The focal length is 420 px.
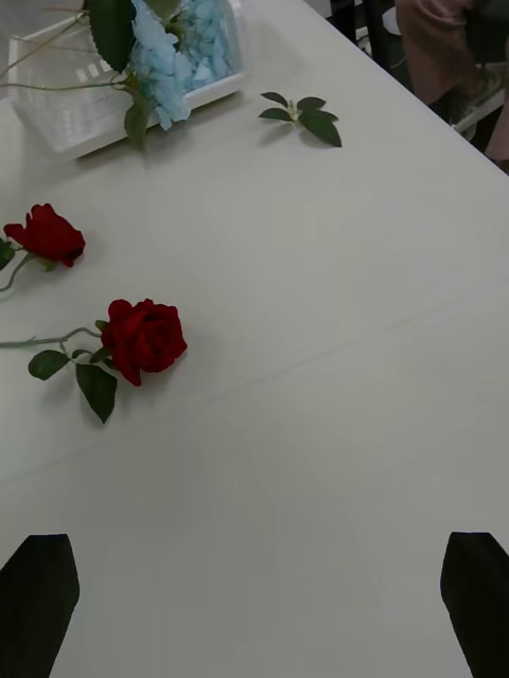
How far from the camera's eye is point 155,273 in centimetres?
52.1

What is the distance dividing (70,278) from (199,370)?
24.9 cm

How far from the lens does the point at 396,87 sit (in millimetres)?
608

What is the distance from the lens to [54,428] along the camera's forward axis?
0.44 metres

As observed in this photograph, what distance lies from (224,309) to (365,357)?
0.16 metres

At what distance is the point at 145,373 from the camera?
44.6cm

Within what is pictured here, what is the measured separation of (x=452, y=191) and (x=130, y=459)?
1.509 ft

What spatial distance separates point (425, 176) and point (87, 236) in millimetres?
455

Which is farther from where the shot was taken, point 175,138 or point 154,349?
point 175,138

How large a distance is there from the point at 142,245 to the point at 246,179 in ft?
0.56

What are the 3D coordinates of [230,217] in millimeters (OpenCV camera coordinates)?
(-24, -160, 543)

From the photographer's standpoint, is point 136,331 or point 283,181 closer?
point 136,331

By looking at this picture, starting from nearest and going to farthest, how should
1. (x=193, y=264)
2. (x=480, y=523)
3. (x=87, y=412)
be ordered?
(x=480, y=523) < (x=87, y=412) < (x=193, y=264)

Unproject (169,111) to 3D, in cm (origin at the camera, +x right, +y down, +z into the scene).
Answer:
(-12.4, -35.6, 64.3)

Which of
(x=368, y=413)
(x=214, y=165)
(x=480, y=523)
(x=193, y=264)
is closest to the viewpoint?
(x=480, y=523)

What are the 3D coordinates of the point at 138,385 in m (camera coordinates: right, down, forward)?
(-0.114, 0.046, 0.427)

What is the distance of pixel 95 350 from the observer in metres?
0.48

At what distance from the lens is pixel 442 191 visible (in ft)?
1.59

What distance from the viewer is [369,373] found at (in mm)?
389

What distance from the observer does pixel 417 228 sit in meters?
0.46

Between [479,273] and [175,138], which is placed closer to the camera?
[479,273]

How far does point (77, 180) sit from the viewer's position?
0.67 metres

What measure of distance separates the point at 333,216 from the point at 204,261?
0.17 meters
